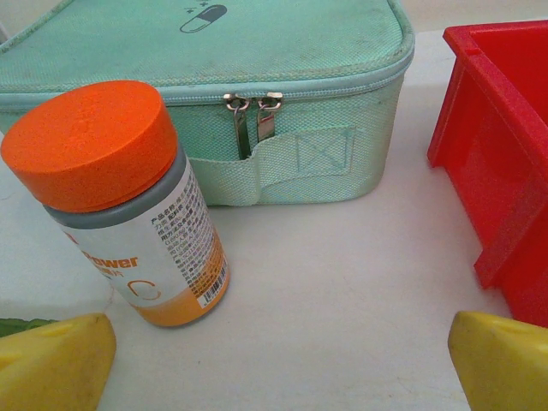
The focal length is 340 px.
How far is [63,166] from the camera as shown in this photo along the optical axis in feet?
0.306

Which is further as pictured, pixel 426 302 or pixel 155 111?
pixel 426 302

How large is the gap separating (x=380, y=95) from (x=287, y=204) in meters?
0.087

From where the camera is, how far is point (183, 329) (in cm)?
16.9

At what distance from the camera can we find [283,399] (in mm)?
144

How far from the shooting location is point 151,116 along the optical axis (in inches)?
4.08

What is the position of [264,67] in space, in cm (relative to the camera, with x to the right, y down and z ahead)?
(-0.5, -6.6, 16.2)

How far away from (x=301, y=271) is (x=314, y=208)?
0.153 feet

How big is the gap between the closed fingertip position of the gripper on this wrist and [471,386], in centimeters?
5.0

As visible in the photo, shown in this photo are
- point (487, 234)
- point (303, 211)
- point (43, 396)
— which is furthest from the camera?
point (303, 211)

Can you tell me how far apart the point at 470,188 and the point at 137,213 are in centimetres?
17.7

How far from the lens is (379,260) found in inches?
7.30

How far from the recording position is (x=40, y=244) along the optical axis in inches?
8.60

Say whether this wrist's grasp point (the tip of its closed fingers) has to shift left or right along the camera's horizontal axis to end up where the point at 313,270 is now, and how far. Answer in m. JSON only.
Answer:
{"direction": "right", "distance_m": 0.020}

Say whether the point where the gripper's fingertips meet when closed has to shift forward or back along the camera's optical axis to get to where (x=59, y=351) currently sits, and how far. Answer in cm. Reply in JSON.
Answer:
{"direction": "back", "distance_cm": 2.1}

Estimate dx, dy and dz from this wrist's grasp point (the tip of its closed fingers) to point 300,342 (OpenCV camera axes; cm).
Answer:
(1.1, 3.0, 6.6)

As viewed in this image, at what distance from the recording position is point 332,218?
208 mm

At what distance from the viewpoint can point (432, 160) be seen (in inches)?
8.87

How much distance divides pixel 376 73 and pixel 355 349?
0.128 m

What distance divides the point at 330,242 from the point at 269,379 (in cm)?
8.1

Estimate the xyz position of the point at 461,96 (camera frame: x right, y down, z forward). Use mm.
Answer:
(103, -60, 183)

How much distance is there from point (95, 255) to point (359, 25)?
0.172 m

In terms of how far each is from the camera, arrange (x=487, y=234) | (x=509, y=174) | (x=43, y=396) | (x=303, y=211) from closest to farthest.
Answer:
1. (x=43, y=396)
2. (x=509, y=174)
3. (x=487, y=234)
4. (x=303, y=211)

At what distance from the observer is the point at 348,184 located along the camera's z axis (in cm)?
20.4

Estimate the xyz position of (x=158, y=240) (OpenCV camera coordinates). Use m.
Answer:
(-0.041, 0.013, 0.120)

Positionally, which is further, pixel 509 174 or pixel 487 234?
pixel 487 234
